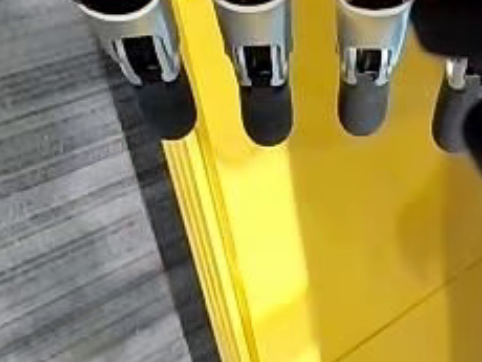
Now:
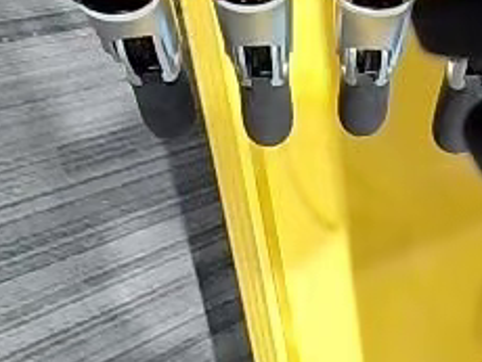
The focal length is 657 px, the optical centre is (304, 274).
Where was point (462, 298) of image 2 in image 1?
[412, 227]
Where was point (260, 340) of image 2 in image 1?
[207, 273]
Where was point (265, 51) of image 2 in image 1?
on the gripper
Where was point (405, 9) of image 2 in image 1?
on the gripper
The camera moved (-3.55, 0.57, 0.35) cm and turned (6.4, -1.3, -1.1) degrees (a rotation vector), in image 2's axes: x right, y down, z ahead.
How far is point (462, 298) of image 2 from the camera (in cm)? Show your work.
Same point in image 1: (412, 227)
Lens distortion: small
Corrected for the turn = (412, 227) rotated by (-6.4, 1.3, 1.1) degrees = (427, 303)
Disparity in x = 427 − 462 = -35 px
Pixels from centre = 427 − 304 = 123 px
Depth = (focal length × move right − pixels from centre × move ahead) ÷ disparity = (657 × (-3.55) − 123 × 0.35) ÷ (-35) = (-2332.35 − 43.05) ÷ (-35) = -2375.4 ÷ (-35) = 67.9 cm
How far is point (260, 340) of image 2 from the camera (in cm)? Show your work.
Same point in image 1: (207, 273)
Lens distortion: small
Corrected for the turn = (207, 273) rotated by (-6.4, 1.3, 1.1) degrees = (221, 345)
Disparity in x = 221 − 260 = -39 px
Pixels from centre = 221 − 304 = -83 px
Depth = (focal length × move right − pixels from centre × move ahead) ÷ disparity = (657 × (-3.55) − (-83) × 0.35) ÷ (-39) = (-2332.35 − (-29.05)) ÷ (-39) = -2303.3 ÷ (-39) = 59.1 cm
